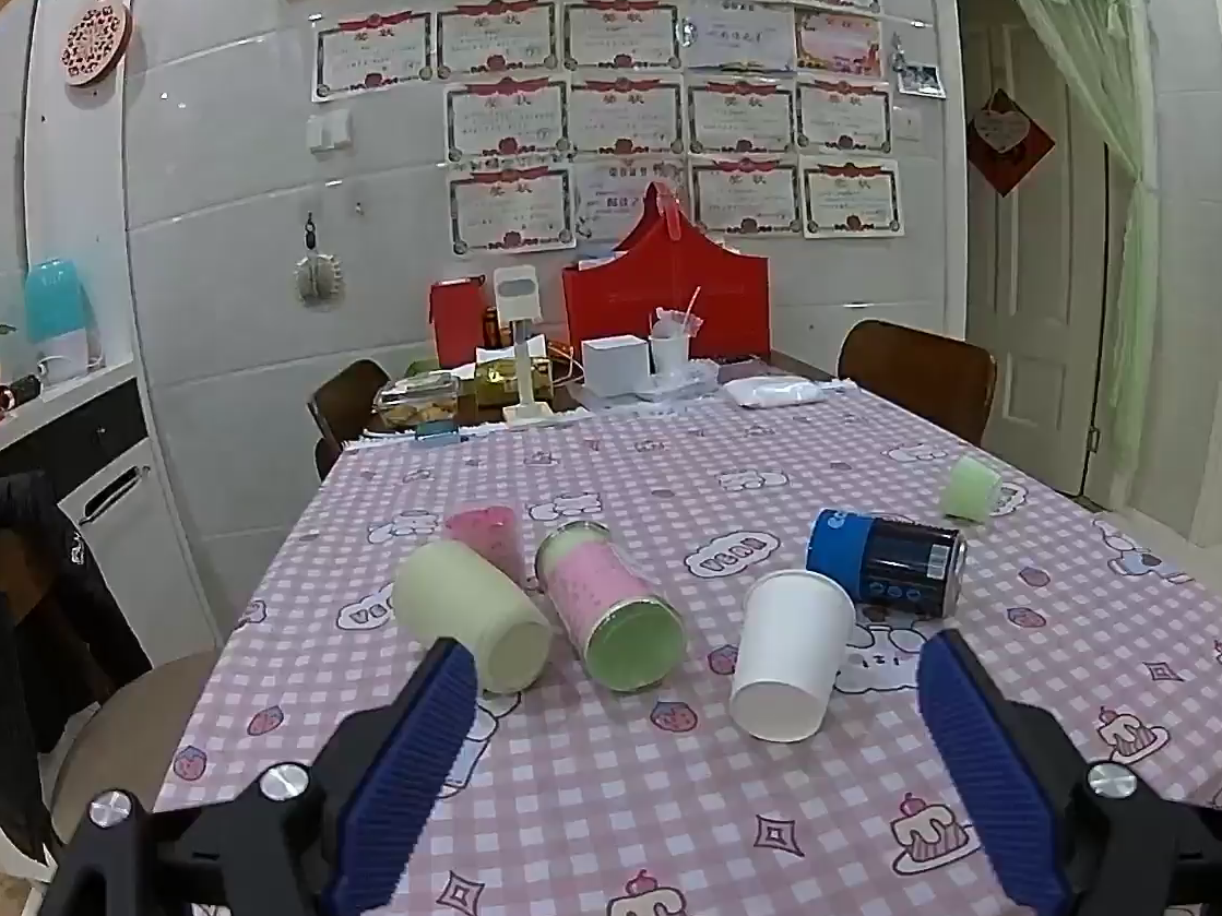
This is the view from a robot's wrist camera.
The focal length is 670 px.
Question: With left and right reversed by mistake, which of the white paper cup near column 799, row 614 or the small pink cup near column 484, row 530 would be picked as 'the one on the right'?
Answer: The small pink cup

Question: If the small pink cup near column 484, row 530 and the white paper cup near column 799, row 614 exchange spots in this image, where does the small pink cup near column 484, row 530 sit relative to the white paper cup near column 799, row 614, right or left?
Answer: Right

